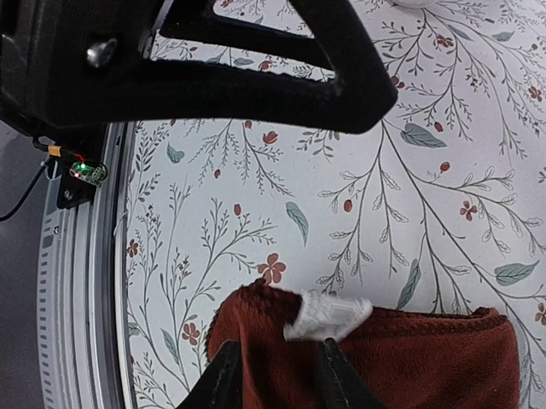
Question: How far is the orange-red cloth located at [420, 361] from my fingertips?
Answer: 88 millimetres

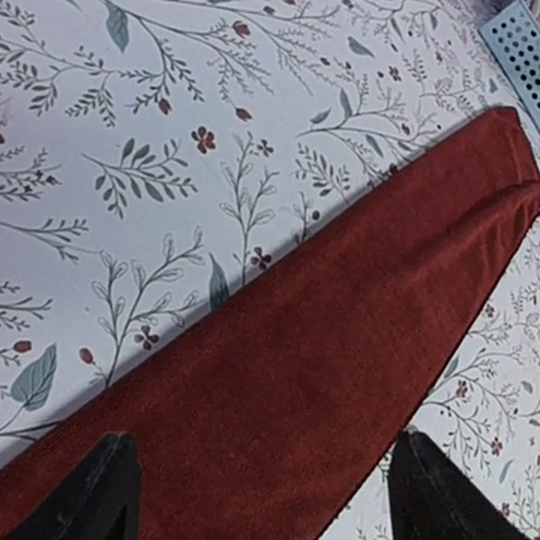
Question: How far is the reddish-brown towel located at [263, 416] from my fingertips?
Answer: 179 millimetres

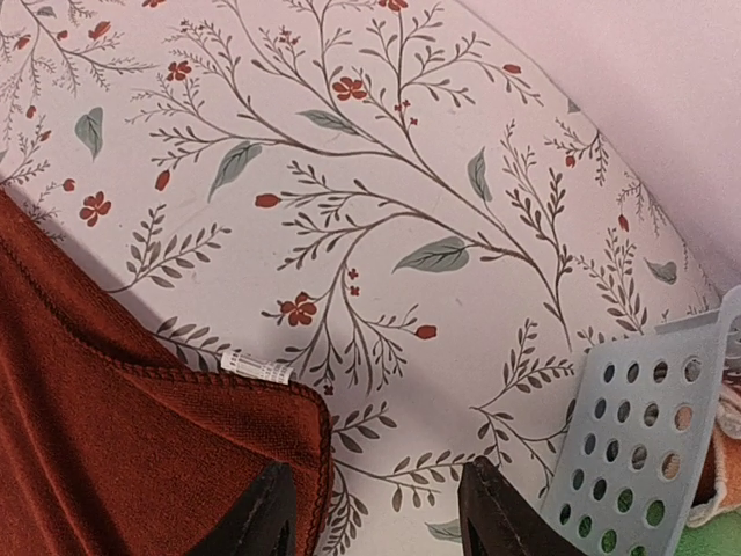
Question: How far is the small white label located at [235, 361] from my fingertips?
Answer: 71 millimetres

